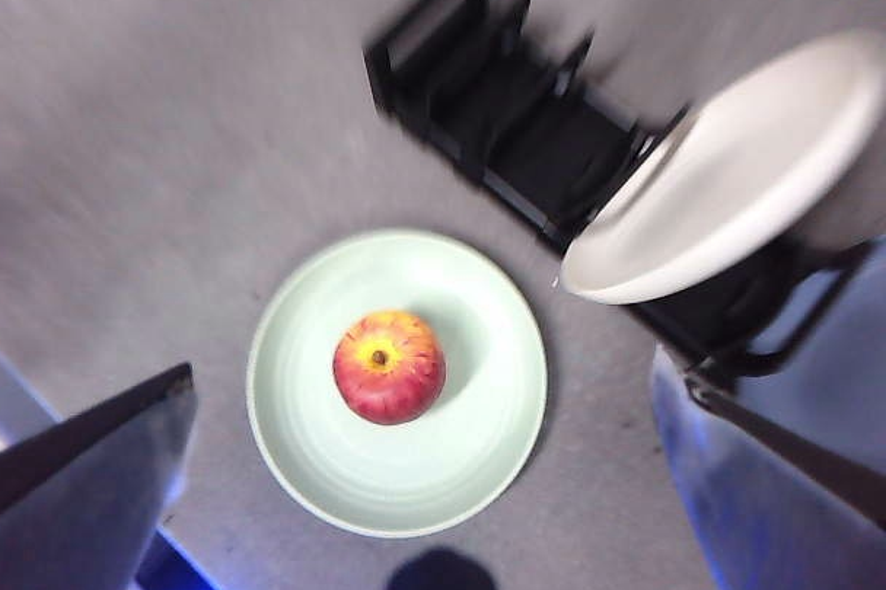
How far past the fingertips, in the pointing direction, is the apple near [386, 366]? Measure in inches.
Around 9 inches

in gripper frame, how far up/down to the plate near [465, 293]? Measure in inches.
Down by 5 inches

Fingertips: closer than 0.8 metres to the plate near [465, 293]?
Yes

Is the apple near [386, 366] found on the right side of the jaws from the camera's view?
No

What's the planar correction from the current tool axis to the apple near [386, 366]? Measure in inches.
Left by 1 inch; down by 5 inches

